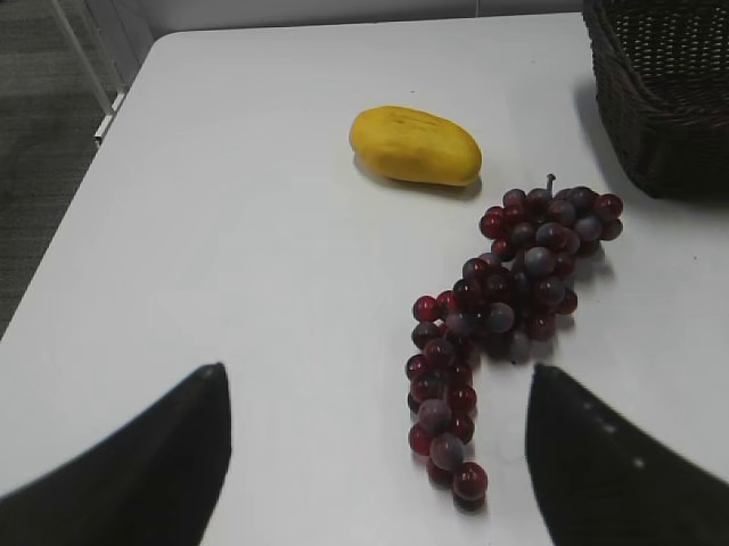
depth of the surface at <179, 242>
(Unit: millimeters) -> About 470 millimeters
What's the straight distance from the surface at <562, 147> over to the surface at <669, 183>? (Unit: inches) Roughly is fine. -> About 4 inches
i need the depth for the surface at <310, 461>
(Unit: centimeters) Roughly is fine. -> About 35 centimeters
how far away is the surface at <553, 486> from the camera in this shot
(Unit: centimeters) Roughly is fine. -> About 10 centimeters
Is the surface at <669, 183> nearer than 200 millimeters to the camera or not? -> No
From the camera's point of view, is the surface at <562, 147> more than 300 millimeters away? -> Yes
